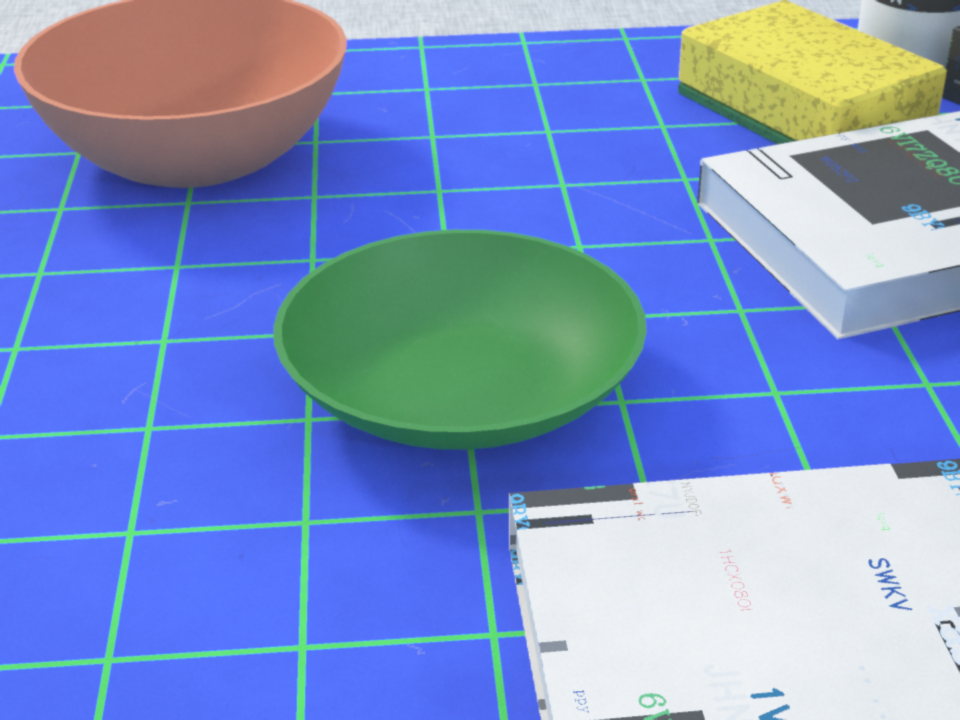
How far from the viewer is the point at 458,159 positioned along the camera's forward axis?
0.70m

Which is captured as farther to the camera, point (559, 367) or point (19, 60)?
point (19, 60)

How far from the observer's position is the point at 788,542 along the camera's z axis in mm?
438

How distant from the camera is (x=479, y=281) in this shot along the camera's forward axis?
0.58 m

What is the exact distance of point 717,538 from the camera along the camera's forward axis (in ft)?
1.44

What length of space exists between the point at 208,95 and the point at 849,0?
2329 millimetres

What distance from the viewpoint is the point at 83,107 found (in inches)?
27.86

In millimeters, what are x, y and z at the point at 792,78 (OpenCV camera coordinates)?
(146, -131, 689)

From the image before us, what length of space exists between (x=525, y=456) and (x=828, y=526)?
0.371 ft

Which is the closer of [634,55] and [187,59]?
[187,59]

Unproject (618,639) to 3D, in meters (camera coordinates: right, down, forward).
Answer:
(0.038, 0.077, 0.406)

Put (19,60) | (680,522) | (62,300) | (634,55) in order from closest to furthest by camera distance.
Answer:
(680,522) → (62,300) → (19,60) → (634,55)

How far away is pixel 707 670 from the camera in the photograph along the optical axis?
396mm

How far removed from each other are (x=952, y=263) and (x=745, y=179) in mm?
100

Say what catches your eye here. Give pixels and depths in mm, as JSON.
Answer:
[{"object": "sponge", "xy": [803, 74], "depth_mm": 693}]

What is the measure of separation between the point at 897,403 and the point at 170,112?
390mm

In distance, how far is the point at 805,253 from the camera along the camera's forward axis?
58.0cm

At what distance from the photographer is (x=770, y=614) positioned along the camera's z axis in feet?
1.36
